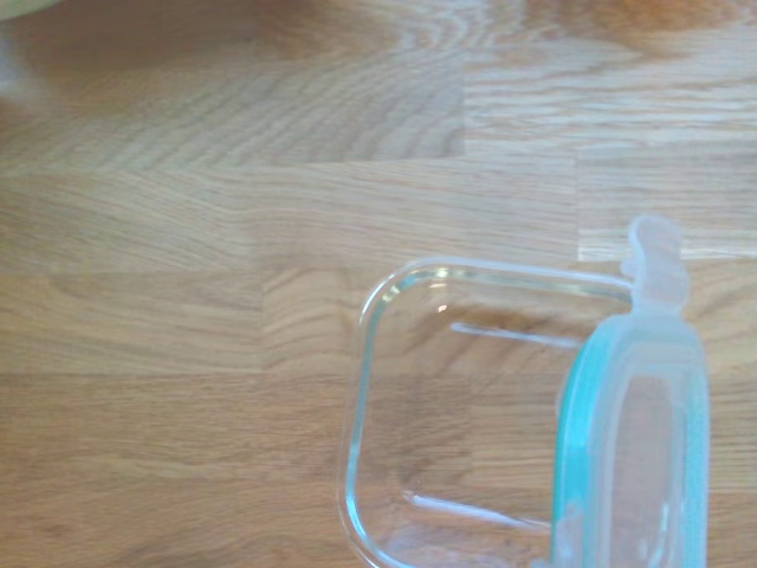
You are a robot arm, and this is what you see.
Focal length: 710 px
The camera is 33.0 centimeters above the work surface.
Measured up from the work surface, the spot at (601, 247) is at 0.0 centimeters.
